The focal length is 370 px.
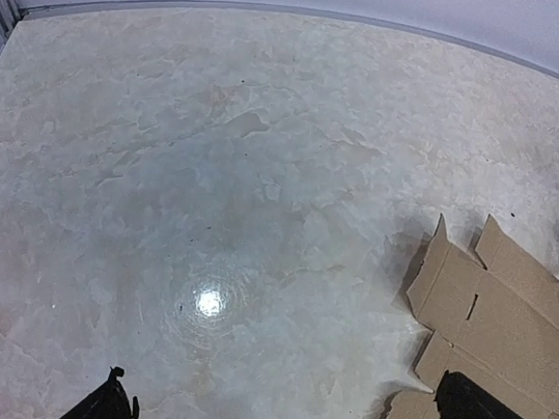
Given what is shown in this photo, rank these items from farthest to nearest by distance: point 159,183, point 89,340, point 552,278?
point 552,278
point 159,183
point 89,340

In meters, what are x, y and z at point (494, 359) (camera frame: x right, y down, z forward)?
(0.223, 0.153, 0.312)

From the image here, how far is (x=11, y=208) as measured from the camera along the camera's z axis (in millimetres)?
289

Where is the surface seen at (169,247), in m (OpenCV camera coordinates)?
(-0.094, 0.032, 0.304)

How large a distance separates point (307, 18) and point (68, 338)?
0.462 meters

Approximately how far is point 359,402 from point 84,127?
371 millimetres

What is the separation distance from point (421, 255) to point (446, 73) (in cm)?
28.3

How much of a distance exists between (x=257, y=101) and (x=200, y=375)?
0.899 feet

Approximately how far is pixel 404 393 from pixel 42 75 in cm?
51.3

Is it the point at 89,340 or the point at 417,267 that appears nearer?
the point at 89,340

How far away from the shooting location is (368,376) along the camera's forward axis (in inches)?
11.38

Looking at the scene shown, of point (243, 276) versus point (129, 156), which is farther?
point (129, 156)

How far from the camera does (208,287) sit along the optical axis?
0.975 ft

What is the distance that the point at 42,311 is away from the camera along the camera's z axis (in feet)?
0.859

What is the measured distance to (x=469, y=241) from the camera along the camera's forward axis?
14.11 inches

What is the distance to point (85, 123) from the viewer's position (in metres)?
0.335

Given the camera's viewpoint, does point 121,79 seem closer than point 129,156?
No

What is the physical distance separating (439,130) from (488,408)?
39.9 centimetres

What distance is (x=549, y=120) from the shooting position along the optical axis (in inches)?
18.82

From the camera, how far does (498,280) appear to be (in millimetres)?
346

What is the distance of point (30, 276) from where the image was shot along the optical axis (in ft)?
0.888

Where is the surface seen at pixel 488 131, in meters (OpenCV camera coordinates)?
(0.281, -0.107, 0.431)

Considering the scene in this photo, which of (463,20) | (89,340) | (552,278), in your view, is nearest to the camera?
(89,340)
